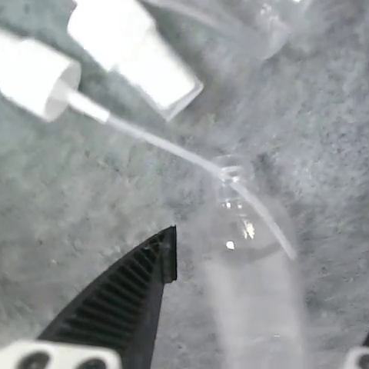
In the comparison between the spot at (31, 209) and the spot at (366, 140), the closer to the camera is the spot at (366, 140).
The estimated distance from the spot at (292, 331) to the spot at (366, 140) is 10.6 cm.
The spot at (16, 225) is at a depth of 17.0 cm.
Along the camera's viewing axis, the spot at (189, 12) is 12.9 cm out.
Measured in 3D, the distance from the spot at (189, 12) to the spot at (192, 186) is 7.0 cm.
